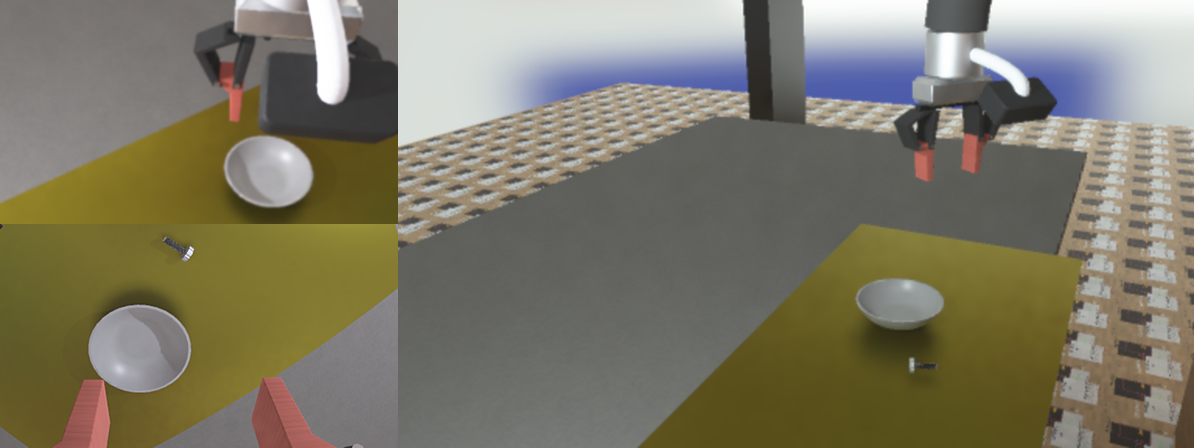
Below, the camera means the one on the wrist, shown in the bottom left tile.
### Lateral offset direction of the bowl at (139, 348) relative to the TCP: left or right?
Left

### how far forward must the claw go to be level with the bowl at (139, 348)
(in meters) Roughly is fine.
0.25 m

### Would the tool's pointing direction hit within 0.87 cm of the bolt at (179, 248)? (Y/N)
N

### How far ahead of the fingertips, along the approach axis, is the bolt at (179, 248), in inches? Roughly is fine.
10 in

